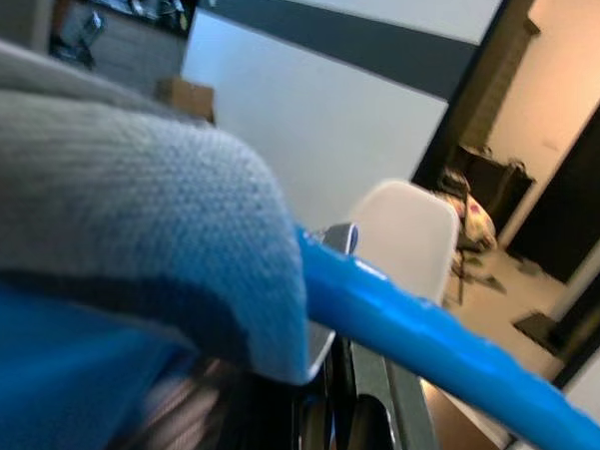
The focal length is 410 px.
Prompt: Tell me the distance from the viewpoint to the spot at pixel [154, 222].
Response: Roughly 2.2 in from the viewpoint.

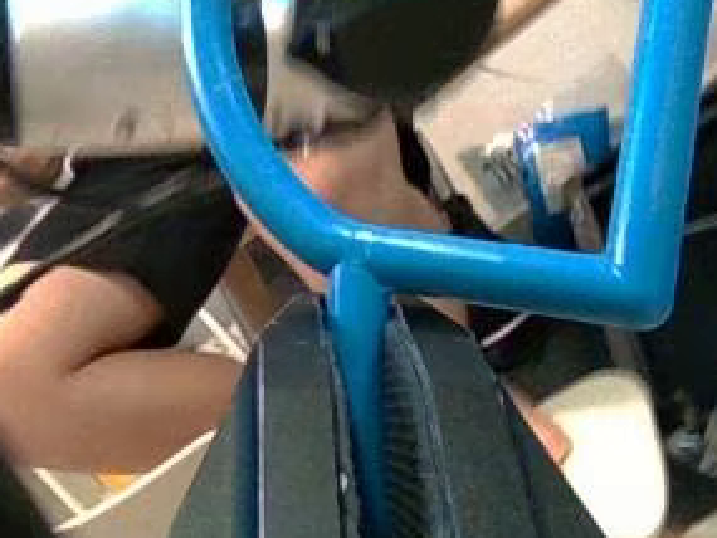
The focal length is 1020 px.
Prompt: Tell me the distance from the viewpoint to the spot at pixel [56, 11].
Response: Roughly 10.4 in from the viewpoint.

